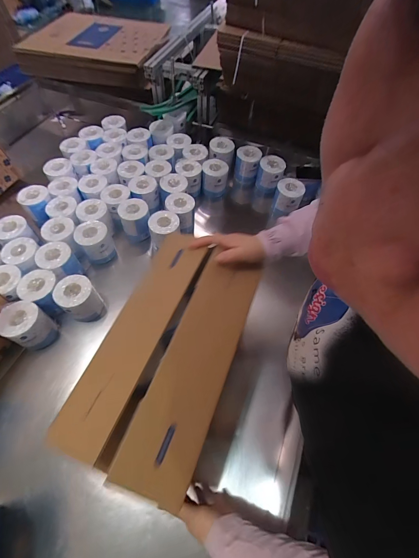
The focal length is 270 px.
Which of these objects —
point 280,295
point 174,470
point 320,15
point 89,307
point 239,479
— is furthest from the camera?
point 280,295

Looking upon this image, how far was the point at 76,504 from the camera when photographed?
0.59 m

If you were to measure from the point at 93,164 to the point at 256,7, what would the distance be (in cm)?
75.5

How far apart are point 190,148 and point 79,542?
1.28 metres

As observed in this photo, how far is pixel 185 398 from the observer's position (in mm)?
398

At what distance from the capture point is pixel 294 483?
1.644 feet

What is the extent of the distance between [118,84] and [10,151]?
2.235ft

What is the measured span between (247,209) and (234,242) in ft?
2.73

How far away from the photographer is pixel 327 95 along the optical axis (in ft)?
3.41

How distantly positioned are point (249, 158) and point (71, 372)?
1.01 m

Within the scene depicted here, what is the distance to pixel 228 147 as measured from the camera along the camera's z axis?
1.19 metres

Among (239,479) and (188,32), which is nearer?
(239,479)

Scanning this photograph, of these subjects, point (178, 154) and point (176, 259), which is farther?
point (178, 154)

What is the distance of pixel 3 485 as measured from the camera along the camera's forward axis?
756 millimetres

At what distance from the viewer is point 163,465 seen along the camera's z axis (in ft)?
1.13

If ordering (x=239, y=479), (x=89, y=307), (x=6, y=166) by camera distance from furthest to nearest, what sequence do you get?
1. (x=6, y=166)
2. (x=89, y=307)
3. (x=239, y=479)

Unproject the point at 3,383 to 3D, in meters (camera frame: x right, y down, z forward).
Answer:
(-0.544, 0.277, 0.716)

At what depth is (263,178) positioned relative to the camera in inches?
44.95

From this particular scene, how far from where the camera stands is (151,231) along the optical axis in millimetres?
894

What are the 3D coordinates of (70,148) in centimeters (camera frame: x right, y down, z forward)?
(-58.0, -54.5, 113.1)

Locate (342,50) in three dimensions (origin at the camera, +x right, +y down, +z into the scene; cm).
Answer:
(47.3, -81.7, 96.8)

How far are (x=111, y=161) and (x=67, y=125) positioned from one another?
1.821 ft

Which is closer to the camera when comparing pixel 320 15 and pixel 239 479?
pixel 239 479
